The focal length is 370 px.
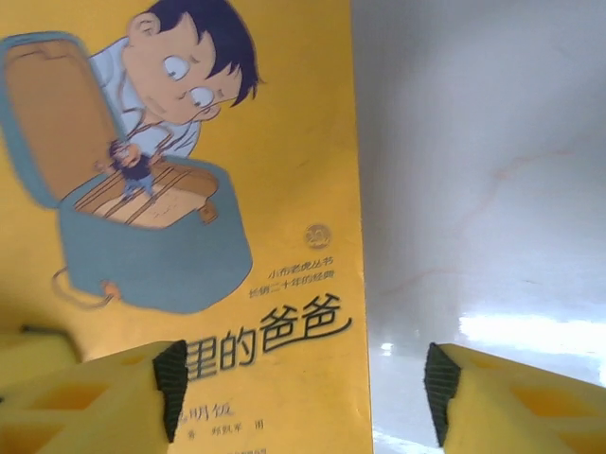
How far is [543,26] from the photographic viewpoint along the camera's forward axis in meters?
0.11

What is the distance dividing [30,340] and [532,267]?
0.578 feet

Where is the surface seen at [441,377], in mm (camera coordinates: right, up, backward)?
(33, -35, -87)

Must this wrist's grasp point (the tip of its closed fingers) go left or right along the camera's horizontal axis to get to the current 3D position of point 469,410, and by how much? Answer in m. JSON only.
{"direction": "right", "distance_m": 0.032}

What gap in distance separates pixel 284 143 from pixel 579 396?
94 millimetres

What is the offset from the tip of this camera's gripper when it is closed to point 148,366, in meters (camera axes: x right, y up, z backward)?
(-0.033, 0.005, 0.018)

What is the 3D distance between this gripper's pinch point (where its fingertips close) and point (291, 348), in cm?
3.5

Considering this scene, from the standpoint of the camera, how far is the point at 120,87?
0.11 meters

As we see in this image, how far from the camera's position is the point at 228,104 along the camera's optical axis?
11.5 cm

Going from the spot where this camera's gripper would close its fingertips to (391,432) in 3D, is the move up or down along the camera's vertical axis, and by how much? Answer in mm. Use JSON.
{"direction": "down", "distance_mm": 84}

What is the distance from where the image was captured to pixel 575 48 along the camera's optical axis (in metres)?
0.11

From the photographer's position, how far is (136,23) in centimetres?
11.0

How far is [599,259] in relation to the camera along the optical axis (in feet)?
0.40

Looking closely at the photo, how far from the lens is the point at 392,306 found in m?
0.18

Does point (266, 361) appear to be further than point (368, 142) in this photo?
No

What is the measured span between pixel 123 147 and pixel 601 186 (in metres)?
0.15

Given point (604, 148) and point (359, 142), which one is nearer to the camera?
point (604, 148)

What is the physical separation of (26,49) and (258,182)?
0.260 feet

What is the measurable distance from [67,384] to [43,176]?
0.250 ft

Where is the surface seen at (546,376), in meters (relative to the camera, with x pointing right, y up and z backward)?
(0.048, -0.029, -0.072)

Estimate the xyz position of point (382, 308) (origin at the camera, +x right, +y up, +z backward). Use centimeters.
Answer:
(4.1, -4.2, -19.0)

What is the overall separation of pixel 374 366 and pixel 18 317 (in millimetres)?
166

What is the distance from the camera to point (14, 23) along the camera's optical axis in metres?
0.11

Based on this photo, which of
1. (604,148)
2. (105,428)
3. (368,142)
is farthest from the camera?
(368,142)

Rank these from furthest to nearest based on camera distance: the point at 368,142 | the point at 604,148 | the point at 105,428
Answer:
the point at 368,142 > the point at 604,148 > the point at 105,428

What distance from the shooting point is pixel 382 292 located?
0.19m
